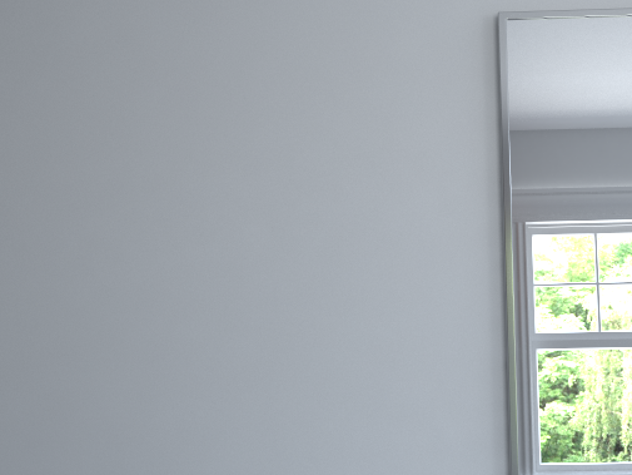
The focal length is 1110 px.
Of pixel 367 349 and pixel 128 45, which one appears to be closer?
pixel 367 349

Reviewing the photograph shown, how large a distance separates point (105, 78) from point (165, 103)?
143 mm

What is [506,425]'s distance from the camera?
213 centimetres

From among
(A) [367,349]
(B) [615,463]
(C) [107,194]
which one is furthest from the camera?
(C) [107,194]

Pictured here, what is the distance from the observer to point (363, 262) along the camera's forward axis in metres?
2.23

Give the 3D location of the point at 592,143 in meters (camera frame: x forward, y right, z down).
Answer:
(2.19, 0.56, -0.19)

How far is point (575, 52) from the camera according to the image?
224cm

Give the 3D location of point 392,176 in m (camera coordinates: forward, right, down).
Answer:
(2.26, 0.16, -0.13)

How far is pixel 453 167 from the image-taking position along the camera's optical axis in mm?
2248

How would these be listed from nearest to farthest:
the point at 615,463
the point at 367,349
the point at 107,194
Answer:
1. the point at 615,463
2. the point at 367,349
3. the point at 107,194

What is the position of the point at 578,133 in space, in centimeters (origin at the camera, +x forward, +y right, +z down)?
(220, 53, -21)

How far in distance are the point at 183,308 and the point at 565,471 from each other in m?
0.82

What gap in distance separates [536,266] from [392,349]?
0.33 meters

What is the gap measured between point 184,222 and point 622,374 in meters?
0.93

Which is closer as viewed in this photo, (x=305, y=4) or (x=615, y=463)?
(x=615, y=463)

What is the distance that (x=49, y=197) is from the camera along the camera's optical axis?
7.72 feet

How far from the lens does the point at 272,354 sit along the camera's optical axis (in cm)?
222

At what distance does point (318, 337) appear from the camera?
7.26 feet

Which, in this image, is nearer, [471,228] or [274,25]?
[471,228]

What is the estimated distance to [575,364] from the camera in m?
2.10

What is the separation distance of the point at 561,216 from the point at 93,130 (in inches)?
38.8

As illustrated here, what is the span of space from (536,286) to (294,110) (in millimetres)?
619

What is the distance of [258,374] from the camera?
221cm
